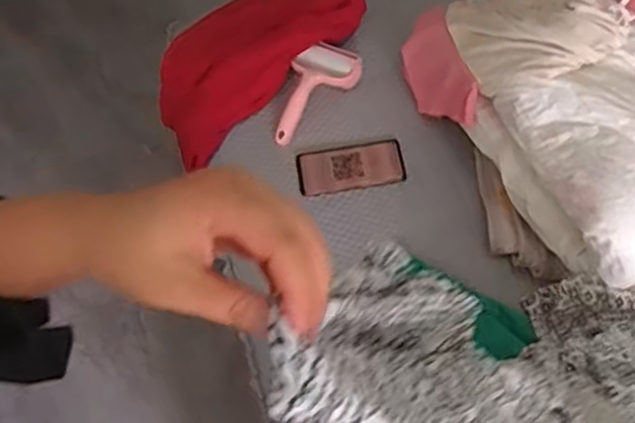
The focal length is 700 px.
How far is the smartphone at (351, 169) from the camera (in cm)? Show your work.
Edges: (297, 177), (403, 159)
Actual size parallel to the image plane ≈ 16.6 cm
Apparent size = √((403 - 297)² + (177 - 159)²) = 108 px
Depth = focal length × actual size / apparent size = 700 × 16.6 / 108 = 107.6 cm
